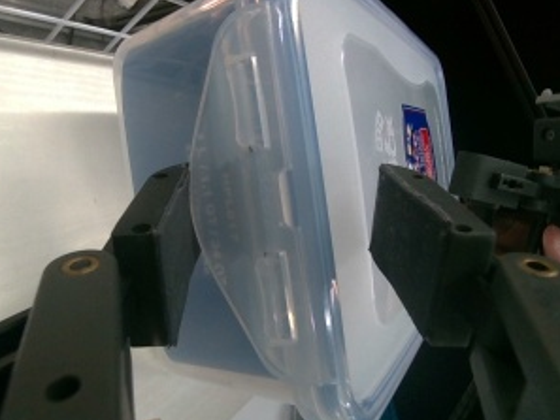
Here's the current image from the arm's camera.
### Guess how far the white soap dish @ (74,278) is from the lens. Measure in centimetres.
Not in the image.

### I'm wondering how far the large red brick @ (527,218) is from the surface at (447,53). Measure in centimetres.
Large red brick not found.

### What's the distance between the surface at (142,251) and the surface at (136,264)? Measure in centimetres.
0.3

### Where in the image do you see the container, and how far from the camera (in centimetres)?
(312,170), 10.3 cm

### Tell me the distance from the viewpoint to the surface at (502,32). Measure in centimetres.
104.4

